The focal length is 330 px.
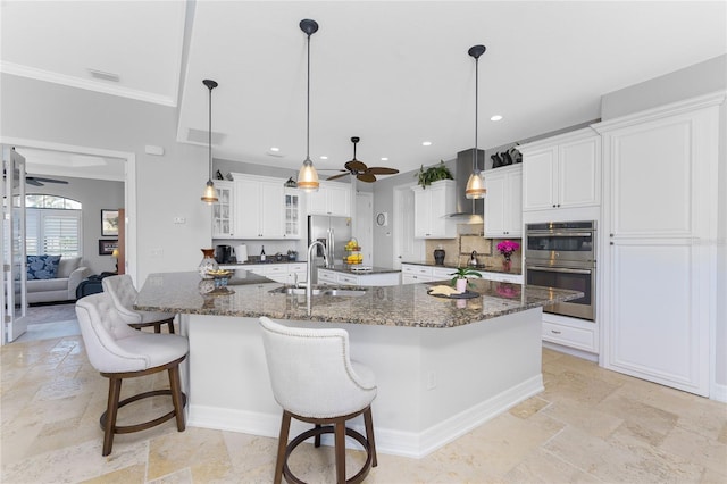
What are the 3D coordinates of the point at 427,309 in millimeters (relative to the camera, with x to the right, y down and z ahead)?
(342, 360, 1754)

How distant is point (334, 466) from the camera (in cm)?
179

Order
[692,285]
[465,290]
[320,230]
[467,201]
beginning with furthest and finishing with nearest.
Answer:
[320,230] > [467,201] > [692,285] > [465,290]

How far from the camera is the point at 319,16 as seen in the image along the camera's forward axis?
1.99 meters

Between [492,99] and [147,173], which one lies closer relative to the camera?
[492,99]

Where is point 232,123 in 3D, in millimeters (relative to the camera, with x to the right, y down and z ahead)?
(-1520, -1375, 3816)

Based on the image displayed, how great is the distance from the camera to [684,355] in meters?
2.62

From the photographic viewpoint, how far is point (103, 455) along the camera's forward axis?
73.0 inches

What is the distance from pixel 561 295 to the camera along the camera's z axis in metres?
2.19

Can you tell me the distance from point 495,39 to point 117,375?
313cm

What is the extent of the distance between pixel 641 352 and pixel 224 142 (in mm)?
5222

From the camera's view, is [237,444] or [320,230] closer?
[237,444]

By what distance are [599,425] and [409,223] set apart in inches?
187

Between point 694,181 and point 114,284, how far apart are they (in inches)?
184

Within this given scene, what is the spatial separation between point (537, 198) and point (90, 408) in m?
4.49

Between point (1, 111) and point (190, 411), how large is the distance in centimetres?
393

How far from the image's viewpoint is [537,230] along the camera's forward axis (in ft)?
12.1

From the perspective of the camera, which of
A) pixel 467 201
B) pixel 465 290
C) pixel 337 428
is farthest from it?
pixel 467 201

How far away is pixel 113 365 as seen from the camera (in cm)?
182

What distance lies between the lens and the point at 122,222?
24.7 ft

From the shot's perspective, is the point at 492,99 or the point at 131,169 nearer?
the point at 492,99

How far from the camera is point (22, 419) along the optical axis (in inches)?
87.7

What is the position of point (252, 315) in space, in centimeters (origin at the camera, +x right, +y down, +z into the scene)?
(-56, 37, 168)
